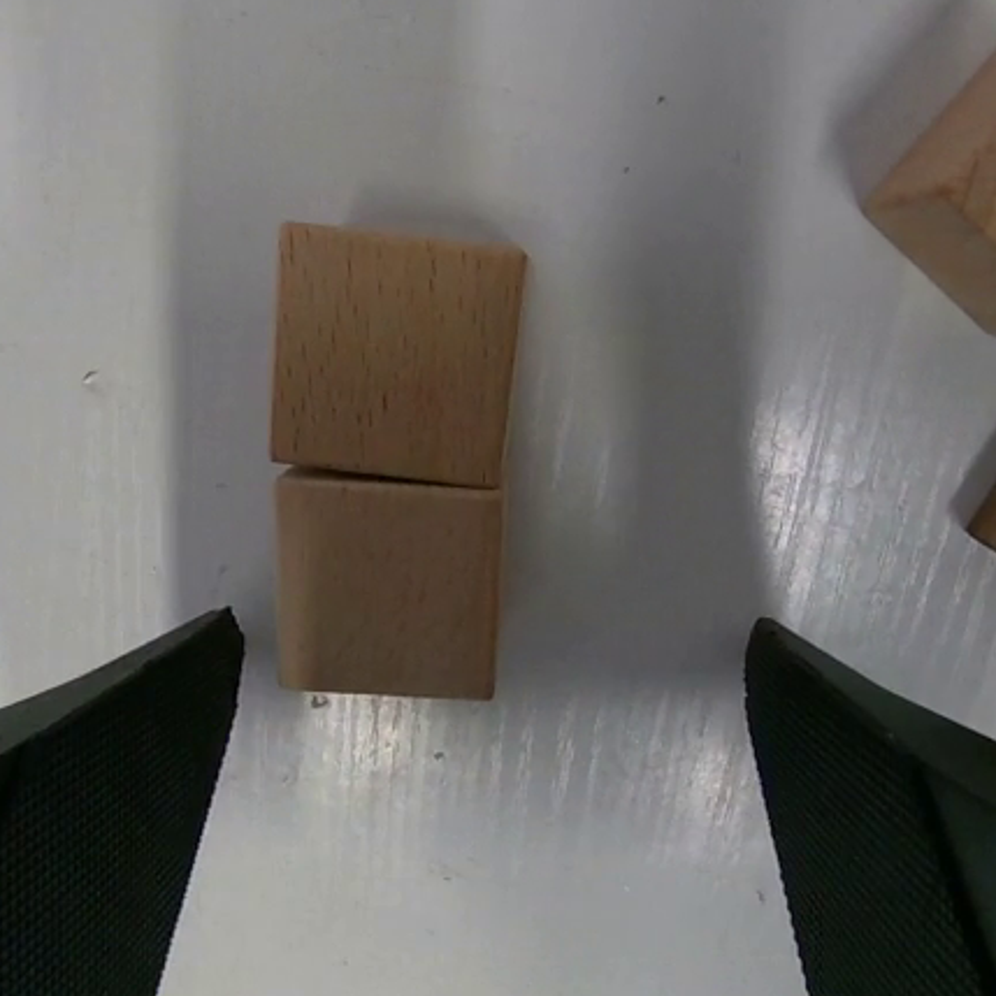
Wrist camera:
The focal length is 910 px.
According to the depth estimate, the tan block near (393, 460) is 11.3 cm from the camera.
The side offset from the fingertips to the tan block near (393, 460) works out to 1.0 cm left.
